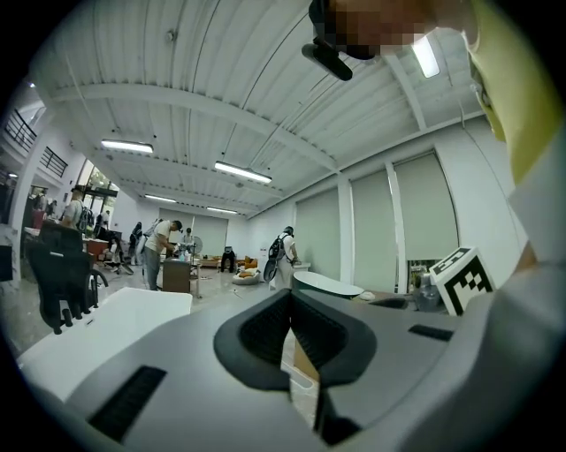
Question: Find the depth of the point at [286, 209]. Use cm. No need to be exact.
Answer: 418 centimetres

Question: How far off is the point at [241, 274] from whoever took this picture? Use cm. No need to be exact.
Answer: 380 centimetres

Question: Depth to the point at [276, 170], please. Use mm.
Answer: 3042 millimetres

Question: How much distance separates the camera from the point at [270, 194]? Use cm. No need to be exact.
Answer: 387 centimetres

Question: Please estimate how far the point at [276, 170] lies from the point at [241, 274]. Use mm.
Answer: 3114 millimetres

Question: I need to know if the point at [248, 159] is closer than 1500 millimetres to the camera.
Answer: No

